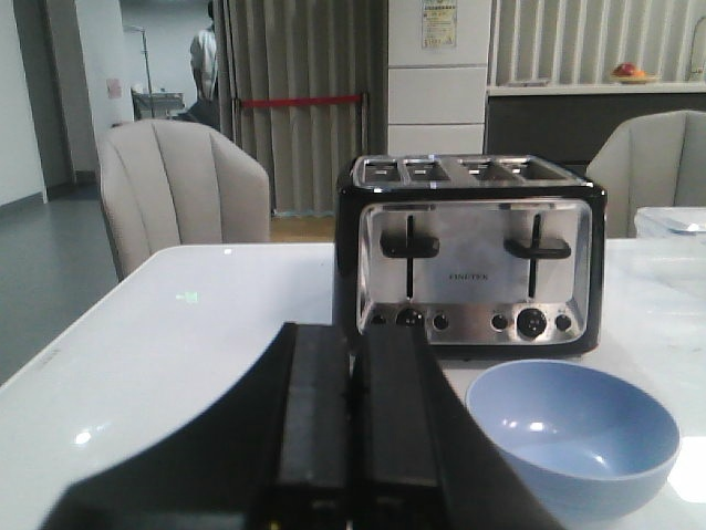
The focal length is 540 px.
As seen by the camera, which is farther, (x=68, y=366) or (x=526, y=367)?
(x=68, y=366)

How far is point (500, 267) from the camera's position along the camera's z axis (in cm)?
51.3

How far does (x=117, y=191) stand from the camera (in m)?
1.415

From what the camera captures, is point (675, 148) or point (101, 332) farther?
point (675, 148)

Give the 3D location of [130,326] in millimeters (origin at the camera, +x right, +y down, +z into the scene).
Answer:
(-259, 72, 639)

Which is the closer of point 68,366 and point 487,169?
point 68,366

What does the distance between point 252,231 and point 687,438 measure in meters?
1.391

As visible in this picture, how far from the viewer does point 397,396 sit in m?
0.091

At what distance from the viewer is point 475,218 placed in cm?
49.7

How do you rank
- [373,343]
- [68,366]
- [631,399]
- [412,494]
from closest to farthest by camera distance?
[412,494] < [373,343] < [631,399] < [68,366]

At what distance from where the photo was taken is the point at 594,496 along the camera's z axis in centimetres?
31.8

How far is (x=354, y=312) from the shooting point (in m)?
0.529

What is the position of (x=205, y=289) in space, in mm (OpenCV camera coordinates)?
(-204, 33, 752)

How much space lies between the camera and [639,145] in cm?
162.5

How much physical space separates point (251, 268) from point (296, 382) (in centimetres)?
75.3

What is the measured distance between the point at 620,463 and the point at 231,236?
1433 mm

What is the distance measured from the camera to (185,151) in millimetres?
1598

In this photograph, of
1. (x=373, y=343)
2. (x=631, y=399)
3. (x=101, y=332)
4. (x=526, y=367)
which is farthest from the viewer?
(x=101, y=332)

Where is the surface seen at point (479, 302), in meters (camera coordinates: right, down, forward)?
(0.122, 0.036, 0.526)

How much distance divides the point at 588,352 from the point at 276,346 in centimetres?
53.1

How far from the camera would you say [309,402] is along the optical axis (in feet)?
0.293

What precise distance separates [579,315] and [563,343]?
30mm
